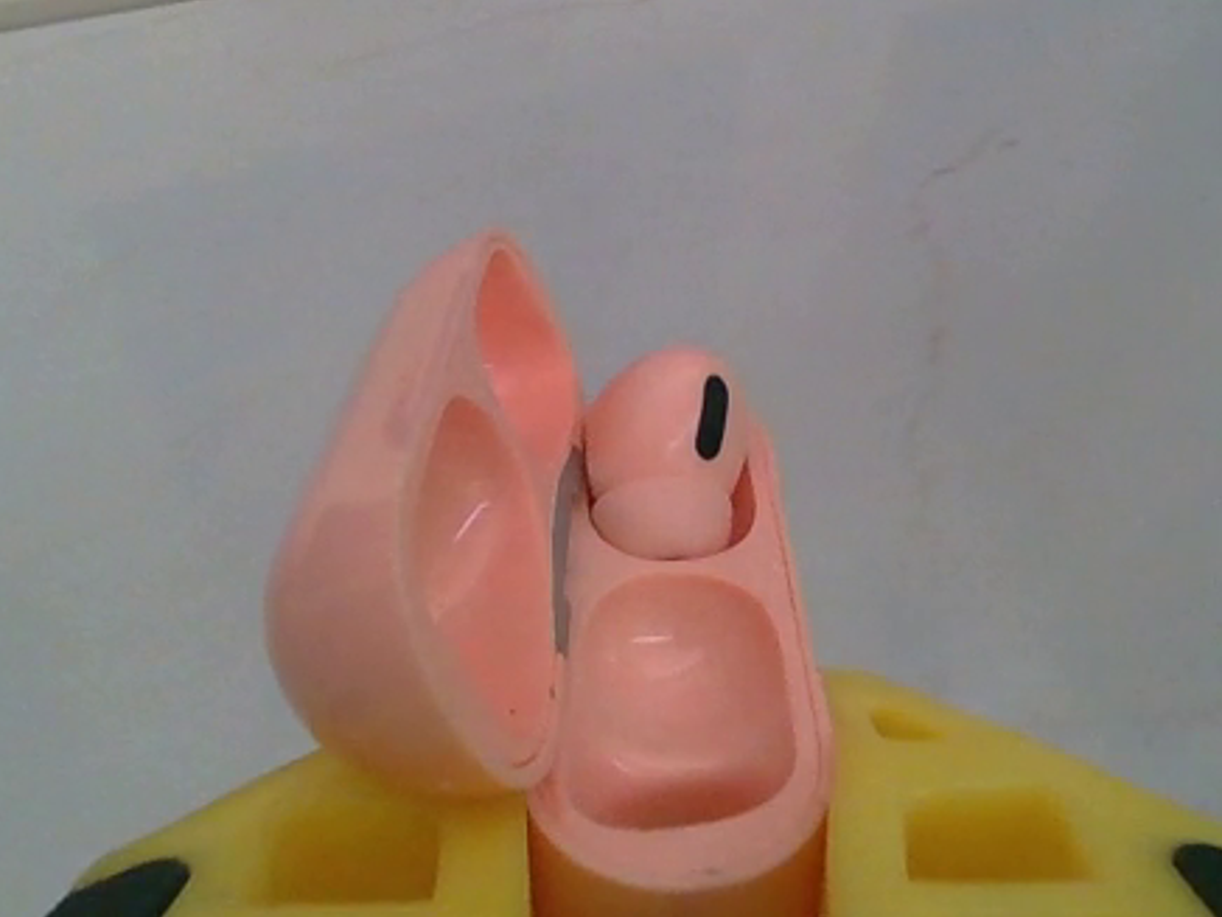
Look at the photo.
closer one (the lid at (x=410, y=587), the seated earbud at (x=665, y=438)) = lid
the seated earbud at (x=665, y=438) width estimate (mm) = 14
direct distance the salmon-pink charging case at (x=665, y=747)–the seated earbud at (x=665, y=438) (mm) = 27
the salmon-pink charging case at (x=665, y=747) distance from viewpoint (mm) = 77
